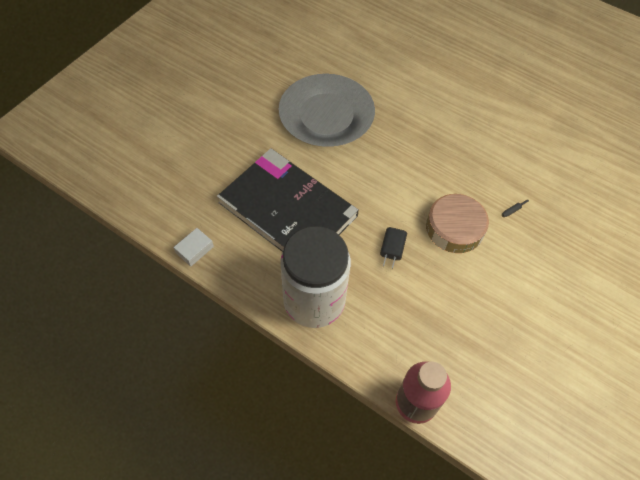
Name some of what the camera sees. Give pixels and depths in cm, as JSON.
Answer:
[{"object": "plug", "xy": [393, 244], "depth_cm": 85.1}, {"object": "jar", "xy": [315, 276], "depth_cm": 69.2}]

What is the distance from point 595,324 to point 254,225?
489 millimetres

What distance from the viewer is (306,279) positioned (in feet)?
2.26

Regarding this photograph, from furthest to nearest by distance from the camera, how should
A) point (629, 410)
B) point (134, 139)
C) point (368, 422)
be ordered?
1. point (368, 422)
2. point (134, 139)
3. point (629, 410)

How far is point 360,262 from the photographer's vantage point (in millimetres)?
854

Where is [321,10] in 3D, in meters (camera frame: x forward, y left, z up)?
(1.118, -0.003, 0.427)

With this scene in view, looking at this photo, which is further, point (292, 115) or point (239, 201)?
point (292, 115)

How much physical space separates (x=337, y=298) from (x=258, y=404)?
0.89 meters

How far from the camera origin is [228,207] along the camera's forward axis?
88.8 centimetres

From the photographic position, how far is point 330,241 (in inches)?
28.19

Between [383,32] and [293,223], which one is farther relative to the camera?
[383,32]

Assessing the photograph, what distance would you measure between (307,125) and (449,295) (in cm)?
35.8

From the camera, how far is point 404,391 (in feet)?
2.27

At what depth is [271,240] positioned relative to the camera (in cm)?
86.2

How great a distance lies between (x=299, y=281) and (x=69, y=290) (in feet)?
3.94

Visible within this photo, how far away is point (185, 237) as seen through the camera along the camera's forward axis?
84.8 centimetres

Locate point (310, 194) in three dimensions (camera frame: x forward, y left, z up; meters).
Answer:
(0.888, 0.014, 0.067)

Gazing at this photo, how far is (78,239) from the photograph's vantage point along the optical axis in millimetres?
1766
